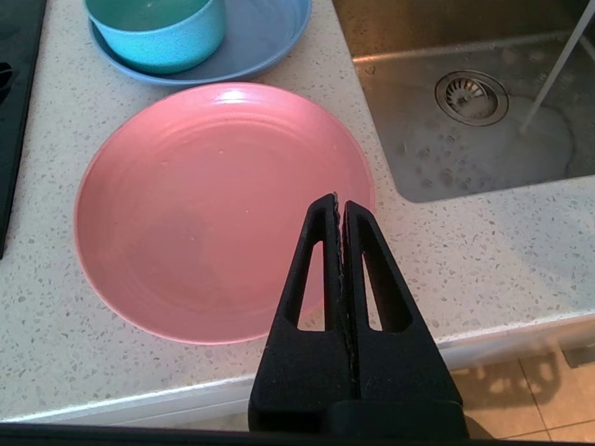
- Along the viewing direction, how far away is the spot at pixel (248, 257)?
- About 284mm from the camera.
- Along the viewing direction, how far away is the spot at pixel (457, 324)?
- About 268mm from the camera.
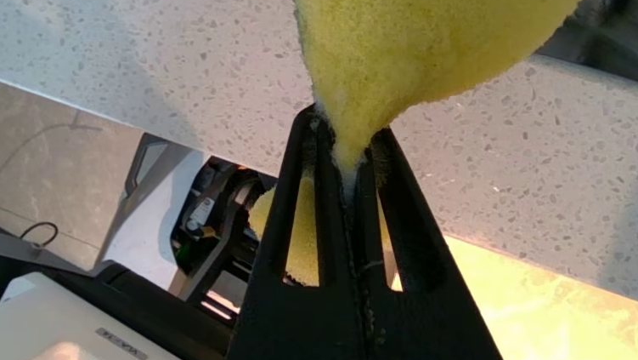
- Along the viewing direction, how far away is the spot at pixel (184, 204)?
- About 1089mm from the camera.
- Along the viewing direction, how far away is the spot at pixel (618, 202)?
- About 278mm from the camera.
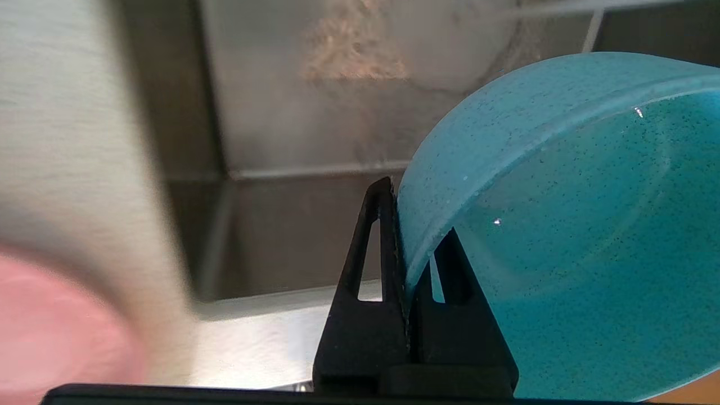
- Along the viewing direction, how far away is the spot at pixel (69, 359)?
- About 255mm from the camera.
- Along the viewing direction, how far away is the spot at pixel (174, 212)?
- About 247mm from the camera.
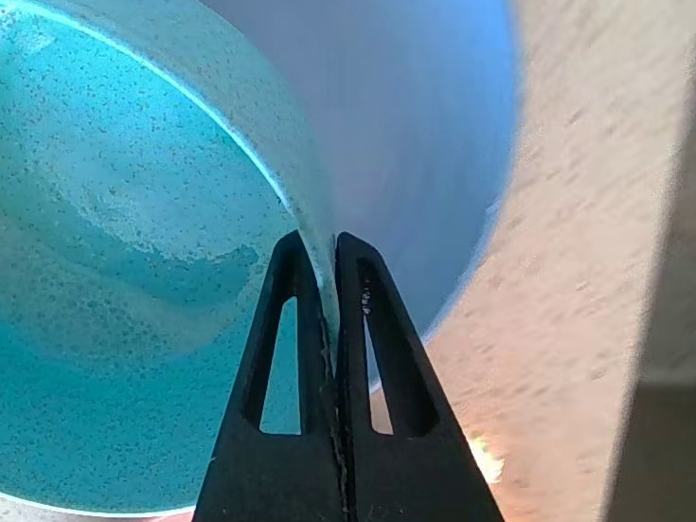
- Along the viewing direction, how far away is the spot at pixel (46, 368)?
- About 165mm from the camera.
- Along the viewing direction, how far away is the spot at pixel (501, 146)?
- About 202mm from the camera.
